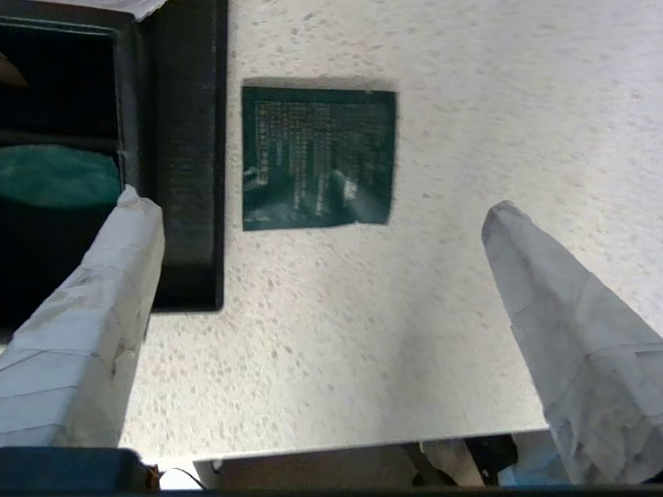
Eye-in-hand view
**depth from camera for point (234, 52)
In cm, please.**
It's roughly 21.1 centimetres from the lens.

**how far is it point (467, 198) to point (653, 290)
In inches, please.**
I get 6.1 inches.

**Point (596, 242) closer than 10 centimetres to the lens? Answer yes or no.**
no

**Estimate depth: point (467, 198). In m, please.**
Estimated at 0.264 metres.

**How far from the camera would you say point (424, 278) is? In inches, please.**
About 10.6 inches from the camera.

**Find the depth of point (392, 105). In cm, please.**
Point (392, 105) sits about 23.8 centimetres away.

